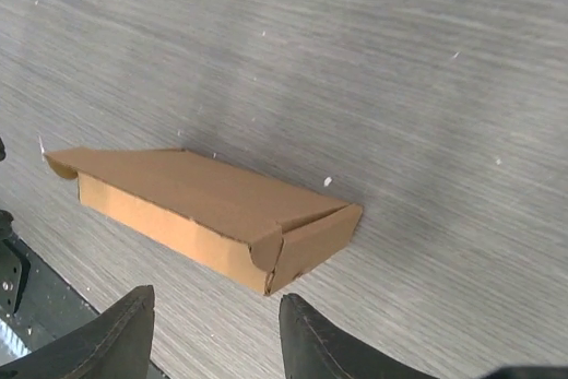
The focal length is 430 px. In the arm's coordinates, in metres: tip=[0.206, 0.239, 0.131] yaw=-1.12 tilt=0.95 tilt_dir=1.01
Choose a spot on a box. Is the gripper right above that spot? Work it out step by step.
Box: at (261, 231)
Going straight down, the gripper lands at: (261, 285)
Offset right in the image ~ 0.003 m
Offset up in the image ~ 0.023 m
Image right, in the arm's axes = (cos(yaw), sin(yaw)) = (cos(-1.12), sin(-1.12)) = (0.436, -0.900)
Image up, in the arm's axes = (-sin(yaw), cos(yaw)) = (0.900, 0.436)
Move = offset right * image right + offset up * image up = 0.003 * (0.436, -0.900) + 0.023 * (0.900, 0.436) = (0.022, 0.007) m
Target = tip + move = (0.206, 0.239) + (0.022, 0.007) = (0.228, 0.246) m
Length of the move = sqrt(0.022**2 + 0.007**2) = 0.023 m
Lined up (within 0.02 m)? 0.023 >= 0.02, so no
